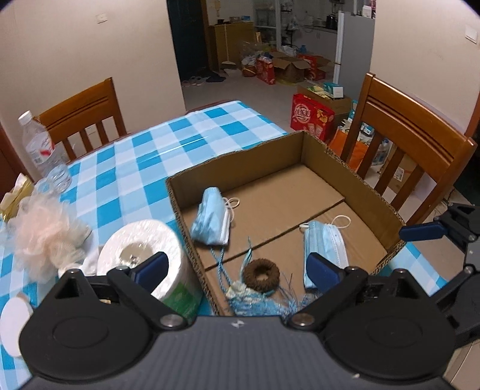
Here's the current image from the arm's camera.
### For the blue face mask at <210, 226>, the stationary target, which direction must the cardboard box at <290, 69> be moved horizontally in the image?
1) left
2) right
1

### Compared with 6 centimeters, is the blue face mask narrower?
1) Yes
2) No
1

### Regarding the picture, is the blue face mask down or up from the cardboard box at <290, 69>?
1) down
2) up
1

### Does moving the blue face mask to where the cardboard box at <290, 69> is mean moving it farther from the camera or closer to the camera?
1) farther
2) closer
1

